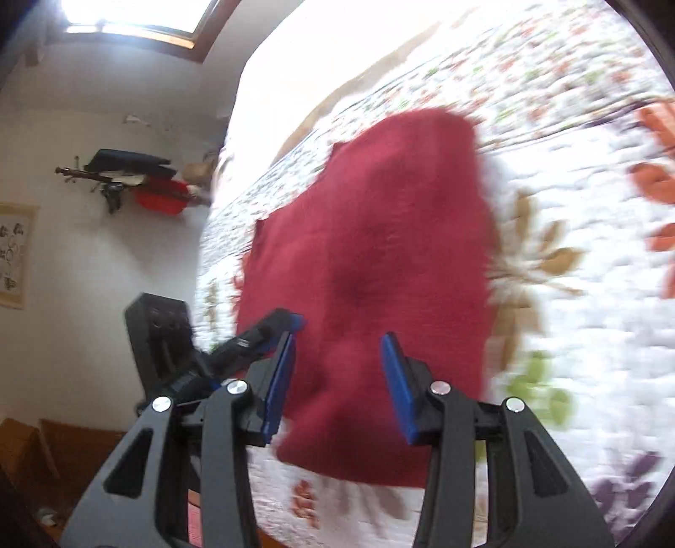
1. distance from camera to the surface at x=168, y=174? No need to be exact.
roughly 155 cm
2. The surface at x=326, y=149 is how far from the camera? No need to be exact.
roughly 34 cm
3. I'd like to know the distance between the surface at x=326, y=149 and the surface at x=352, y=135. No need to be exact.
roughly 5 cm
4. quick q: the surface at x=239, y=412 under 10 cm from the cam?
yep
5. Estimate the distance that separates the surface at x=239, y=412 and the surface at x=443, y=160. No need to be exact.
roughly 17 cm
